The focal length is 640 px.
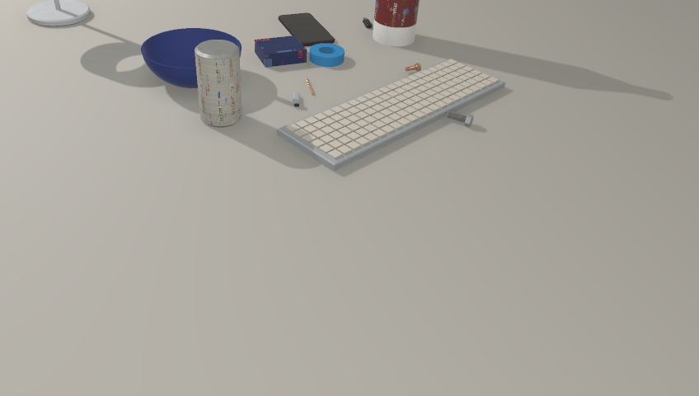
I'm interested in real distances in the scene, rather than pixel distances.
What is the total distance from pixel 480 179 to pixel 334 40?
1.694ft

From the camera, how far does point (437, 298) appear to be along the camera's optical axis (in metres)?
0.733

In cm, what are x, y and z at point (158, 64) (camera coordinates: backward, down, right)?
(-103.8, -21.7, -31.1)

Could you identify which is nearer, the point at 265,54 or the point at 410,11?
the point at 265,54

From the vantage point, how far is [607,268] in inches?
31.22

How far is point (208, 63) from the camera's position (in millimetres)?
938

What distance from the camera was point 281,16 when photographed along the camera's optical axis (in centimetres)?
137.7

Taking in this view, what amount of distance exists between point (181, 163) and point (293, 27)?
0.528 m

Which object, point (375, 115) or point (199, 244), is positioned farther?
point (375, 115)

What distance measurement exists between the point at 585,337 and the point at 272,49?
76.9 cm

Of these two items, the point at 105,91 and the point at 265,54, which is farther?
the point at 265,54

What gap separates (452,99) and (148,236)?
570 mm

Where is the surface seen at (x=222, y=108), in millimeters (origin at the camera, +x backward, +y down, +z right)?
(-982, -138, -197)

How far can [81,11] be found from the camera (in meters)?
1.314

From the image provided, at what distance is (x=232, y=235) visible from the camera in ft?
2.620

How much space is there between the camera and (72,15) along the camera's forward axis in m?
1.294

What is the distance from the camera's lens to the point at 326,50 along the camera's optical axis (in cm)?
124.0

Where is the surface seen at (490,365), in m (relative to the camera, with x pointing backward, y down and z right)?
(-0.660, 0.173, 0.147)

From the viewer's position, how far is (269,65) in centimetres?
118.8

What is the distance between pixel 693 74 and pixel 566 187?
0.568m

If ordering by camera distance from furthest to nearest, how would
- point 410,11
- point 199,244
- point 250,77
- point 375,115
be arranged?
point 410,11 > point 250,77 > point 375,115 > point 199,244

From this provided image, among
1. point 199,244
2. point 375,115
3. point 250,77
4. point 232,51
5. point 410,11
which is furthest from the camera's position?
point 410,11

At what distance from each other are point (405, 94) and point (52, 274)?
2.075ft
